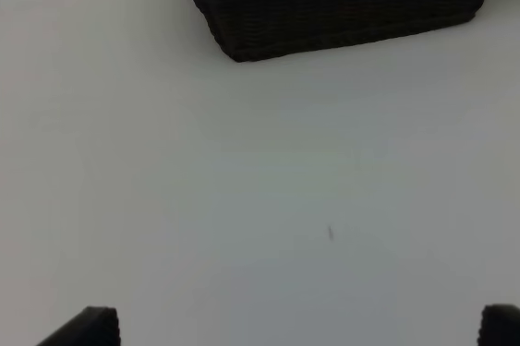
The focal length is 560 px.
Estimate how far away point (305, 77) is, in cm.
49.5
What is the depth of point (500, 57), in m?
0.500
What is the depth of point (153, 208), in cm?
42.1
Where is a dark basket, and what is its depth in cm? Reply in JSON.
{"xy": [344, 10], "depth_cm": 47.2}
